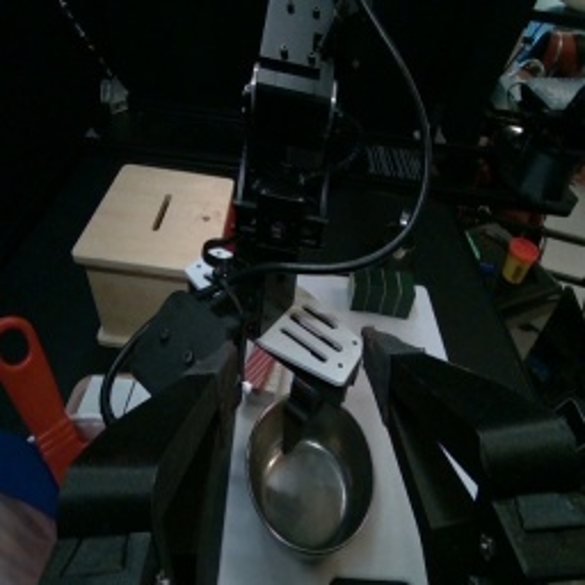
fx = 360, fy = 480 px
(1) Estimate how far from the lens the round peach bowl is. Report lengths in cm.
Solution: not in frame
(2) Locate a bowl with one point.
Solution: 309,481
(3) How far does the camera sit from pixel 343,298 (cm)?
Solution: 48.8 cm
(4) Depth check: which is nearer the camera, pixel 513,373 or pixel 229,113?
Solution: pixel 513,373
